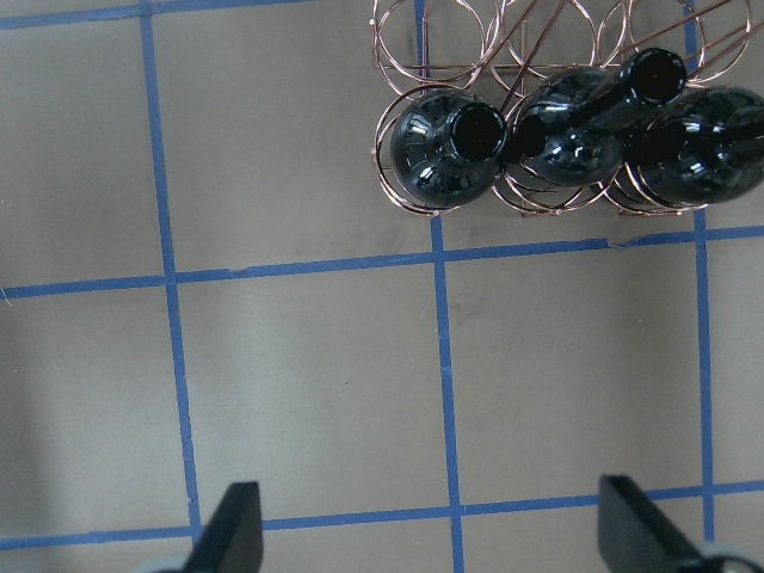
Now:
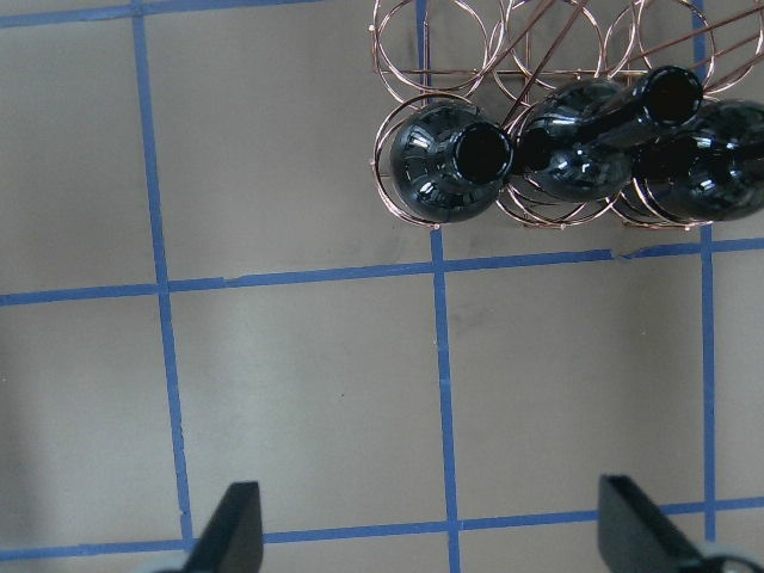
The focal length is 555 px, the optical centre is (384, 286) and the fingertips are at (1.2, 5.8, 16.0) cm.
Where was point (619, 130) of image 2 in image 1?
[609, 112]
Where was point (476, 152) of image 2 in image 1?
[472, 133]
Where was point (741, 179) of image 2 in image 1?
[729, 161]
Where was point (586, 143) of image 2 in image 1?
[579, 128]
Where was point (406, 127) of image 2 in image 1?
[405, 115]
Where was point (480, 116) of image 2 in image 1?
[476, 101]
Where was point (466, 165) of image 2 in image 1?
[462, 144]
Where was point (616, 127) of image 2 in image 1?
[606, 109]
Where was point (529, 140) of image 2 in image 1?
[524, 127]
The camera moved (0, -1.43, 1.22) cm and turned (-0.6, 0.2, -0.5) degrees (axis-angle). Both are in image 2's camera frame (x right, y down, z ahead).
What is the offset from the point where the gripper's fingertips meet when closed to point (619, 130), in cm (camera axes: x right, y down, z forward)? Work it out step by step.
In image 1: (609, 112)
Lens distortion: small
With the camera's turn undone = (609, 112) rotated by (0.6, -0.2, 0.5) degrees = (609, 108)
Disparity in y = 108 - 130 = -22 px
Pixels from centre = 108 - 286 = -178 px
Depth = (focal length * move down - pixels from centre * move ahead) / disparity = (555 * (-1.43) - (-178) * 1.22) / (-22) = (-793.65 - (-217.16)) / (-22) = -576.49 / (-22) = 26.2 cm
Right of the camera = (x - centre x) * depth / focal length = (619 - 384) * 26.2 / 555 = 11.1 cm
Down from the camera = (y - centre y) * depth / focal length = (130 - 286) * 26.2 / 555 = -7.4 cm
Offset = (right, down, depth) - fingertips = (11.1, -7.4, 26.2) - (1.2, 5.8, 16.0) = (9.9, -13.2, 10.2) cm
Between the fingers? no
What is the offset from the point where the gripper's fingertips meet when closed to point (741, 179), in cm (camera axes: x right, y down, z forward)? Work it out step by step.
In image 1: (729, 161)
Lens distortion: small
With the camera's turn undone = (729, 161) rotated by (0.6, -0.2, 0.5) degrees = (728, 158)
Disparity in y = 158 - 179 = -21 px
Pixels from centre = 158 - 286 = -128 px
Depth = (focal length * move down - pixels from centre * move ahead) / disparity = (555 * (-1.43) - (-128) * 1.22) / (-21) = (-793.65 - (-156.16)) / (-21) = -637.49 / (-21) = 30.4 cm
Right of the camera = (x - centre x) * depth / focal length = (741 - 384) * 30.4 / 555 = 19.6 cm
Down from the camera = (y - centre y) * depth / focal length = (179 - 286) * 30.4 / 555 = -5.9 cm
Offset = (right, down, depth) - fingertips = (19.6, -5.9, 30.4) - (1.2, 5.8, 16.0) = (18.4, -11.7, 14.4) cm
Between the fingers? no
